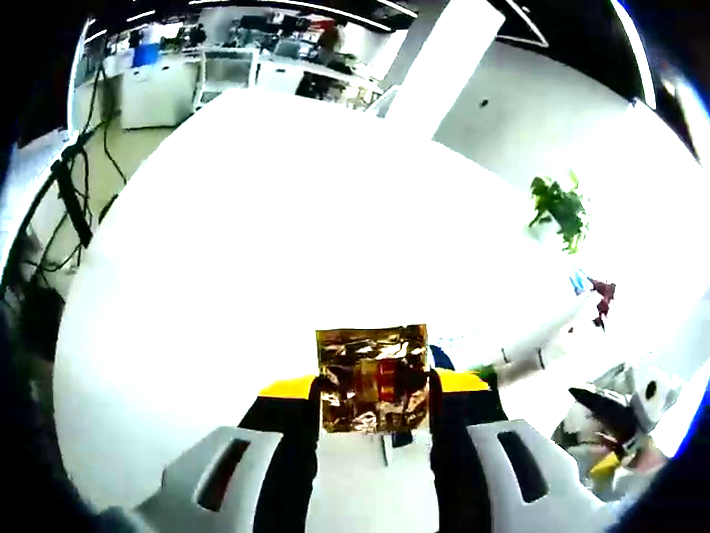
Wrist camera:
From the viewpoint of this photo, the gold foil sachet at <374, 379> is 11 cm away.
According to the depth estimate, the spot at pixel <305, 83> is 245 cm from the camera.
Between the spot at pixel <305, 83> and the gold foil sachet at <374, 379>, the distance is 355 cm.
